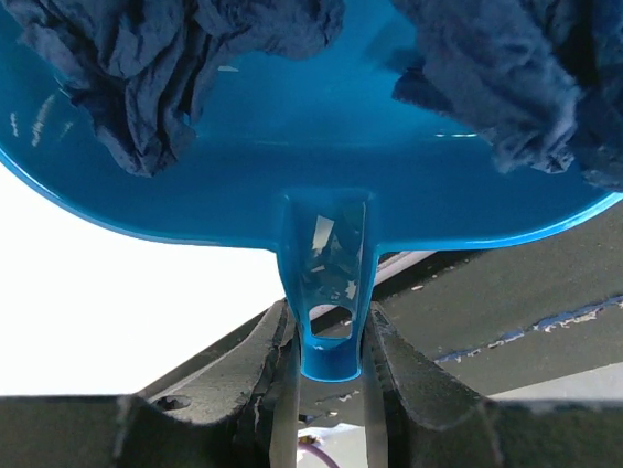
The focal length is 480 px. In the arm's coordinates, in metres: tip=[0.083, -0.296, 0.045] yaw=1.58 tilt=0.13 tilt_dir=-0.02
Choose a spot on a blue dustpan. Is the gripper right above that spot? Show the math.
Blue dustpan: pixel (326, 176)
Where the gripper would land: (334, 248)
Gap right in the picture ~ -0.002 m
Gap up in the picture ~ 0.052 m
Picture right, in the arm's axes = (cos(yaw), sin(yaw)) = (cos(1.58), sin(1.58)) = (-0.009, 1.000)
Picture up, in the arm's axes = (-sin(yaw), cos(yaw)) = (-1.000, -0.009)
Move = gap right * picture right + gap up * picture up = -0.002 * (-0.009, 1.000) + 0.052 * (-1.000, -0.009) = (-0.052, -0.002) m
Goal = tip + move = (0.083, -0.296) + (-0.052, -0.002) = (0.031, -0.298) m
Distance to move = sqrt((-0.052)**2 + (-0.002)**2) = 0.052 m
Lined up (within 0.02 m)? 0.052 >= 0.02, so no
